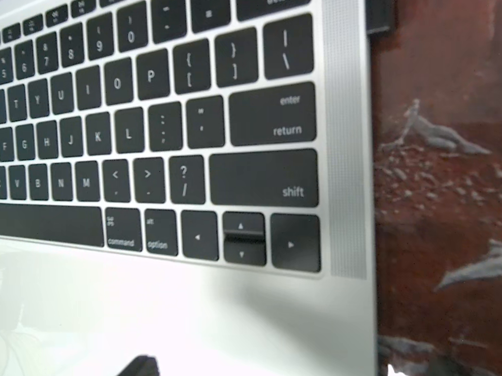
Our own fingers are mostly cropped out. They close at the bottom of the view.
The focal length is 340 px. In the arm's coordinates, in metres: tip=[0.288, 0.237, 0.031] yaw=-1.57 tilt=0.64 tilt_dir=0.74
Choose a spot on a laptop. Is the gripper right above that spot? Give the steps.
Laptop: at (260, 316)
Where the gripper would land: (310, 352)
Gap right in the image ≈ -0.018 m
Gap up in the image ≈ 0.007 m
Image right, in the arm's axes = (cos(yaw), sin(yaw)) = (cos(-1.57), sin(-1.57)) = (0.001, -1.000)
Image up, in the arm's axes = (-sin(yaw), cos(yaw)) = (1.000, 0.001)
Move = gap right × image right + gap up × image up = -0.018 × (0.001, -1.000) + 0.007 × (1.000, 0.001) = (0.007, 0.018) m
Target = tip + move = (0.288, 0.237) + (0.007, 0.018) = (0.295, 0.255) m
Length of the move = √(0.007² + 0.018²) = 0.019 m
Lined up (within 0.02 m)? 0.019 < 0.02, so yes
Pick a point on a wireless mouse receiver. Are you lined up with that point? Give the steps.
Wireless mouse receiver: at (379, 7)
Where the gripper would land: (310, 352)
Gap right in the image ≈ 0.021 m
Gap up in the image ≈ 0.094 m
Image right, in the arm's axes = (cos(yaw), sin(yaw)) = (cos(-1.57), sin(-1.57)) = (0.001, -1.000)
Image up, in the arm's axes = (-sin(yaw), cos(yaw)) = (1.000, 0.001)
Move = gap right × image right + gap up × image up = 0.021 × (0.001, -1.000) + 0.094 × (1.000, 0.001) = (0.094, -0.021) m
Target = tip + move = (0.288, 0.237) + (0.094, -0.021) = (0.382, 0.216) m
Length of the move = √(0.094² + (-0.021)²) = 0.096 m
Lined up (within 0.02 m)? 0.096 ≥ 0.02, so no
